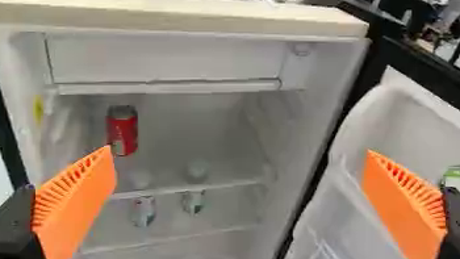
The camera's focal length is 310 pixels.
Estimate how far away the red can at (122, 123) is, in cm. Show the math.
Real size: about 10.5 cm
Edge pixels: (122, 105), (122, 155)
Apparent size = 155 - 105 = 50 px
Depth = focal length * real size / apparent size = 310 * 10.5 / 50 = 65.1 cm
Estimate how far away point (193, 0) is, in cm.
35.7
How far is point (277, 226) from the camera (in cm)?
66.9
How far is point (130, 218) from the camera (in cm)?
69.9
